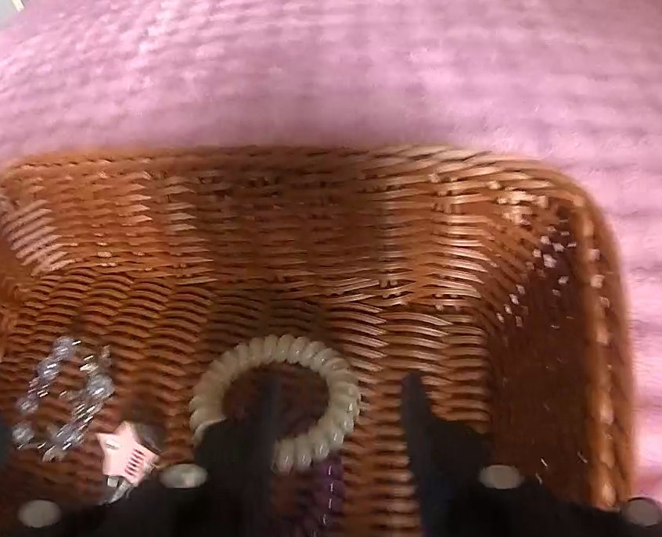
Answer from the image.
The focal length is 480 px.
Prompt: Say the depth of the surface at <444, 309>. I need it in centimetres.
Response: 19.1 centimetres

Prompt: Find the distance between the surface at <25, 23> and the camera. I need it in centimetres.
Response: 55.2 centimetres

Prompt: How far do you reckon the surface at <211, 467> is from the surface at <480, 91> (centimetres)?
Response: 27.4 centimetres

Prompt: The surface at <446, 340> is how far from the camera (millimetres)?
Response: 183 millimetres

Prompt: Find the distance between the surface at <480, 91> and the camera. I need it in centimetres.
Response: 28.2 centimetres

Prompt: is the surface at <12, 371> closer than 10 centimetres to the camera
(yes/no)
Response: no

